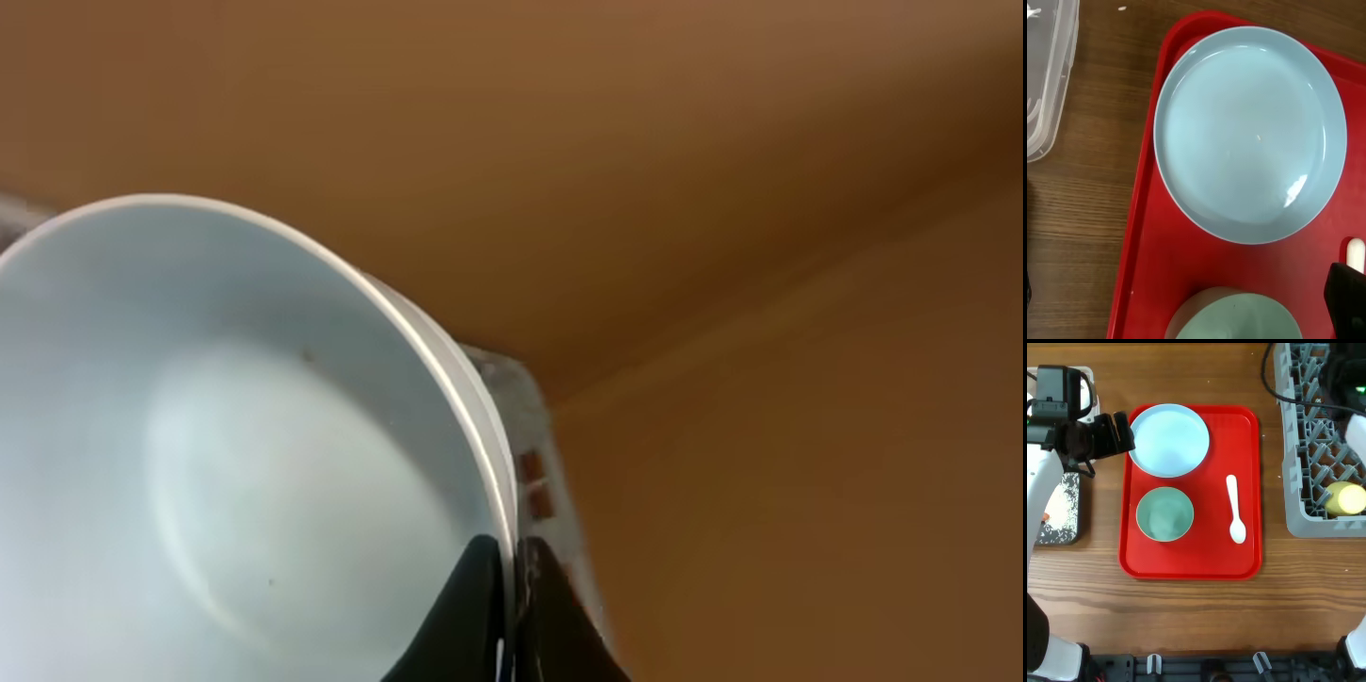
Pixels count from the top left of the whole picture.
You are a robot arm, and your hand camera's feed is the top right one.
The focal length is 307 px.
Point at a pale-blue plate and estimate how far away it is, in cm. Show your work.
Location: (1249, 132)
Edge pixels: (1250, 27), (1250, 244)
Apparent size = 244 - 27 = 217 px
True size ≈ 18.6 cm
Distance = focal length * true size / apparent size = 307 * 18.6 / 217 = 26.3 cm
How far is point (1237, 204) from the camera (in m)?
0.275
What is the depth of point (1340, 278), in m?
0.088
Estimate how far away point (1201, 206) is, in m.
0.264
